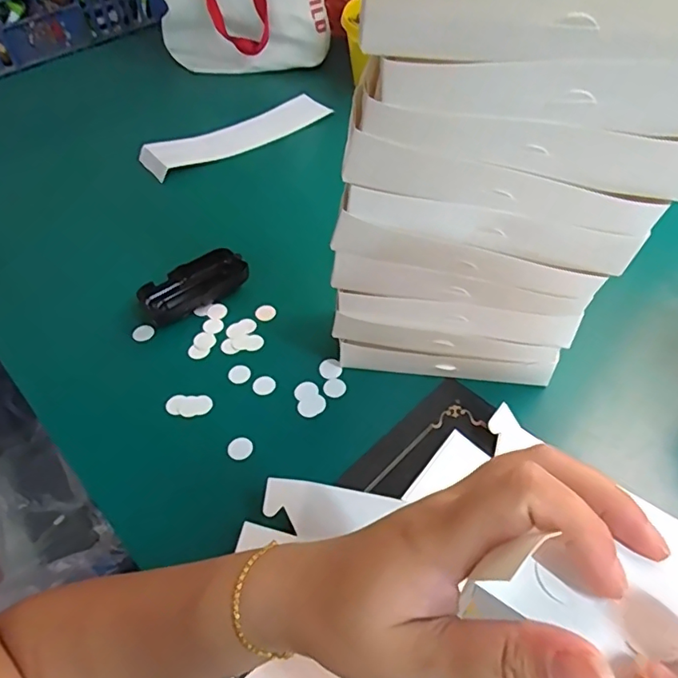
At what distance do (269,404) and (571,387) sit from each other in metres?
0.394

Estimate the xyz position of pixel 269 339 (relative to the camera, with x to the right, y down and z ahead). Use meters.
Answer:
(-0.069, 0.000, 0.525)

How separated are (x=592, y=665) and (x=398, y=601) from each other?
6.2cm

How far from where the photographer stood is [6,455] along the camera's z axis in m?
0.962

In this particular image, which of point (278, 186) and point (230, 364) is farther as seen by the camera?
point (278, 186)

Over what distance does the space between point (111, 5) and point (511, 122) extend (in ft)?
4.006

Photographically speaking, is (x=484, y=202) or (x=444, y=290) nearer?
(x=484, y=202)

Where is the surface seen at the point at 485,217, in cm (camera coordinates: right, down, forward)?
(9.0, -7.5, 32.9)

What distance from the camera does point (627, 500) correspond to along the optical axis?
18.5 centimetres

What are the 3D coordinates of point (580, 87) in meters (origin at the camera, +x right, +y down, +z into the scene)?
(0.115, -0.119, 0.254)

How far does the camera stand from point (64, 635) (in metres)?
0.283

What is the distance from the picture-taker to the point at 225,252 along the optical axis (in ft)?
1.897

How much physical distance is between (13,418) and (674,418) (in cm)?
103.5

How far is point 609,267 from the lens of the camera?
0.346 m

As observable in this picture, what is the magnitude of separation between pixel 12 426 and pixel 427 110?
0.995 metres

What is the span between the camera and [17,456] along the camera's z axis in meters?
0.961

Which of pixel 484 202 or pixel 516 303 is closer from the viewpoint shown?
pixel 484 202

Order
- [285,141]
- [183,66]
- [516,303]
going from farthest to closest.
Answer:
1. [183,66]
2. [285,141]
3. [516,303]

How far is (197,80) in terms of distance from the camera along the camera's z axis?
3.081ft

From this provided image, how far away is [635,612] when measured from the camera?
0.168 m

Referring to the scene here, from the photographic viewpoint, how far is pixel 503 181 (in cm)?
30.5

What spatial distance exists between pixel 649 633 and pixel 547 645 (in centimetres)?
3.3

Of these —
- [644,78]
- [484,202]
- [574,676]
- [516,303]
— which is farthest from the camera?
[516,303]
